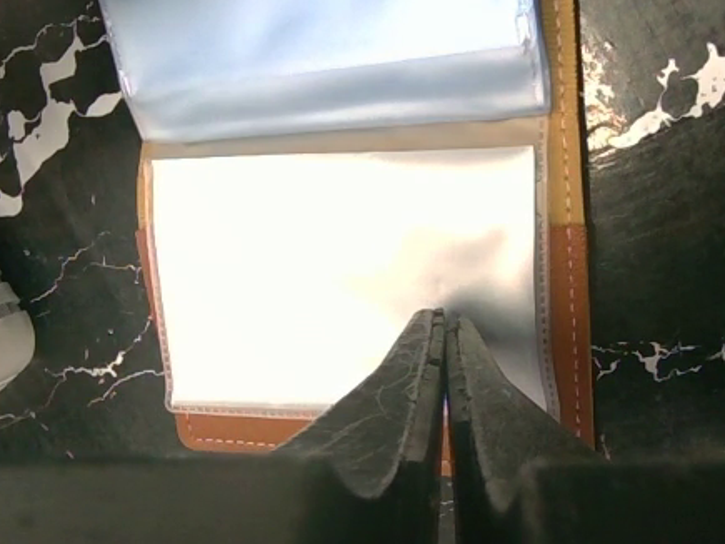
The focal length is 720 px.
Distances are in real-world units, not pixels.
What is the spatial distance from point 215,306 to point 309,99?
2.27 inches

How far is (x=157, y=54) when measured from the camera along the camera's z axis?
15.9cm

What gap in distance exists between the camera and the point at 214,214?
0.17 meters

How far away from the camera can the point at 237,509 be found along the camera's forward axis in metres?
0.03

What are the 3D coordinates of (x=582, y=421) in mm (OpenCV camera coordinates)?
(45, 31, 145)

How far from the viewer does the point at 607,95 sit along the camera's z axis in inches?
4.98

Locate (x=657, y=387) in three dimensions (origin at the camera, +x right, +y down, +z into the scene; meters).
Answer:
(0.058, 0.023, 0.137)

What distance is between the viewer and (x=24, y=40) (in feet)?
0.64

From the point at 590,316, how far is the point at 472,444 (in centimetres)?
6.8

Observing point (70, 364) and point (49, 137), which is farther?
point (70, 364)

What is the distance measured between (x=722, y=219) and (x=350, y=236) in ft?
0.24

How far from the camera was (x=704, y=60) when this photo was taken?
0.383 ft

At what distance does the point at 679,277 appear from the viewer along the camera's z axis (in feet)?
0.42

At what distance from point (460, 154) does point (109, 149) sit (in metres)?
0.10

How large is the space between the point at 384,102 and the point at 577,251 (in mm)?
48

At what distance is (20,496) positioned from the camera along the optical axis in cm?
3.5

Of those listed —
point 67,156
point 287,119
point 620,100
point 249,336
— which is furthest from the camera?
point 67,156

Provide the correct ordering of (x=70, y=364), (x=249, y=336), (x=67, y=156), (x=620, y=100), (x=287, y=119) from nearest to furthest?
(x=620, y=100) → (x=287, y=119) → (x=249, y=336) → (x=67, y=156) → (x=70, y=364)

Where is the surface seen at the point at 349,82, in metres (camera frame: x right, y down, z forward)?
(-0.002, -0.037, 0.142)

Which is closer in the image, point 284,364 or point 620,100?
point 620,100

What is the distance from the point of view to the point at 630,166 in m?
0.13

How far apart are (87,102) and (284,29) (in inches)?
2.80

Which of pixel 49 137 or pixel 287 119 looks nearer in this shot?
pixel 287 119
